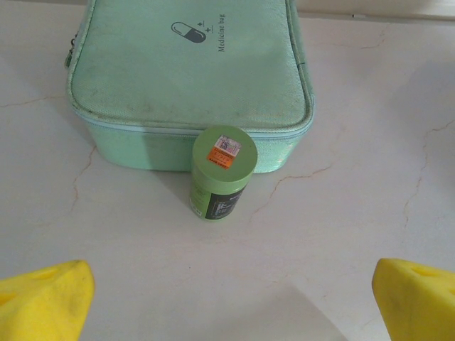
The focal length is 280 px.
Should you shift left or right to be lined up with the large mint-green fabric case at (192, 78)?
left

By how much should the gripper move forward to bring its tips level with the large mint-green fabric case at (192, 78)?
approximately 19.2 centimeters

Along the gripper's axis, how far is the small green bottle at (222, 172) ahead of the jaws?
approximately 11.0 centimeters

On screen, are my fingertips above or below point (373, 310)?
above

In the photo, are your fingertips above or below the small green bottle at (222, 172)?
below

